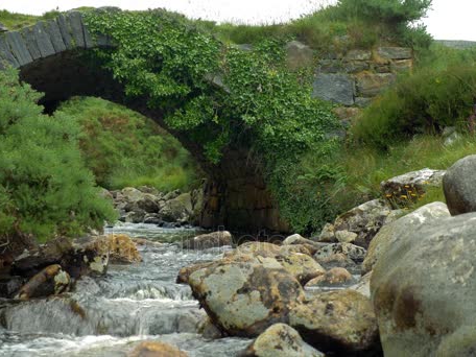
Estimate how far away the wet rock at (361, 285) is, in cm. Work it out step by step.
Edges: (368, 271), (368, 297)
True size ≈ 19.4 cm
Size in the image = 297 - 271 = 26 px
Focal length ≈ 710 px
Depth = focal length * true size / size in the image = 710 * 19.4 / 26 = 529.8 cm
